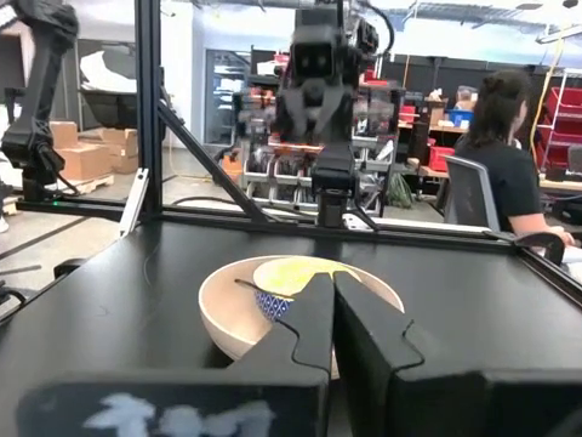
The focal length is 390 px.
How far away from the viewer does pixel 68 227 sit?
9.430 ft

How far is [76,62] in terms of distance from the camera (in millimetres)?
4485

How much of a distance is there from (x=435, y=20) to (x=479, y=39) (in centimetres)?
51.2

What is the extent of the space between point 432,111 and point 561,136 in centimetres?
164.5

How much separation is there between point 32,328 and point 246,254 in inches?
12.37

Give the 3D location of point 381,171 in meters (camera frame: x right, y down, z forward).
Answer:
(0.497, -0.257, 2.166)

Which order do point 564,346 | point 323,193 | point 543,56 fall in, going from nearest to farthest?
point 564,346 < point 323,193 < point 543,56

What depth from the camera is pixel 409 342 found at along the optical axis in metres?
0.065

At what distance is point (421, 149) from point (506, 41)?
2522mm

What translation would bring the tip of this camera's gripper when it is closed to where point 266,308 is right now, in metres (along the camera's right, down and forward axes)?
(-0.035, 0.069, 0.273)

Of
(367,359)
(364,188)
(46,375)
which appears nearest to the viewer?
(367,359)

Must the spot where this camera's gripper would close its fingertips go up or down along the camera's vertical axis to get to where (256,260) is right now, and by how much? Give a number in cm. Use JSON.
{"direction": "down", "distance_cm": 3.1}

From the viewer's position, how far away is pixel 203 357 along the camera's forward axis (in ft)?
1.246

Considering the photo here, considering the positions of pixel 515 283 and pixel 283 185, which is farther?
pixel 283 185

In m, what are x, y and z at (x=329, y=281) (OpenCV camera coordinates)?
(0.009, 0.015, 0.097)

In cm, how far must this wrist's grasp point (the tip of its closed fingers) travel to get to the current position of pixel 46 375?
34.0

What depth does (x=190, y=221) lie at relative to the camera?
76.4cm

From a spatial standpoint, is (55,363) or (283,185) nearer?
(55,363)

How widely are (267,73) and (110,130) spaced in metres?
2.271

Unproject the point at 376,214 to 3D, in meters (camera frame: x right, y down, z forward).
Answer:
(0.487, -0.024, 2.242)

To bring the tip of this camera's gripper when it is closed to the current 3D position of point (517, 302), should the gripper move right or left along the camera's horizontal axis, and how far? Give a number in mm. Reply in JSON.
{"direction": "right", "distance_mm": 306}

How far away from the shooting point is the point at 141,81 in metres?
0.688

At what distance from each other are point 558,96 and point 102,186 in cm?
425.0

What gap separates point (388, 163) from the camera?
2128 mm

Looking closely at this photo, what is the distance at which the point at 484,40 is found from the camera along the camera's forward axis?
13.677ft

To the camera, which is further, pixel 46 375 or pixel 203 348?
pixel 203 348

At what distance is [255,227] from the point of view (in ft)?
2.475
